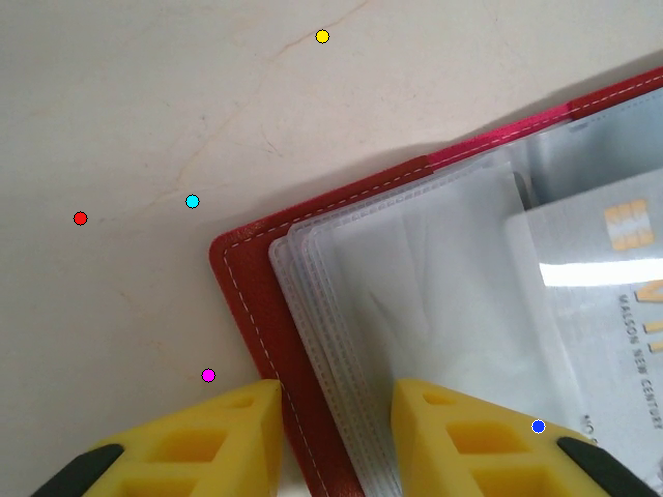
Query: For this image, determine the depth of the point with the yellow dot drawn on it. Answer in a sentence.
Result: The point with the yellow dot drawn on it is at a depth of 3.8 inches.
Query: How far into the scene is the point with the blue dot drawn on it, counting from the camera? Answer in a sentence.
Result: Measured from the camera, the point with the blue dot drawn on it is 2.6 inches away.
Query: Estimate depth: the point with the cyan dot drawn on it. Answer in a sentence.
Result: The camera sees the point with the cyan dot drawn on it at a depth of 3.6 inches.
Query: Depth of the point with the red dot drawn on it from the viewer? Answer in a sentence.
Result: From the viewpoint of this photo, the point with the red dot drawn on it is 3.4 inches away.
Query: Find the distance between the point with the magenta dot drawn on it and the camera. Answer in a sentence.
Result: The image puts the point with the magenta dot drawn on it at a depth of 3.7 inches.
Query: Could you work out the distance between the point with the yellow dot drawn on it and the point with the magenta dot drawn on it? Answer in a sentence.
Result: The distance separating the point with the yellow dot drawn on it and the point with the magenta dot drawn on it is roughly 3.3 inches.
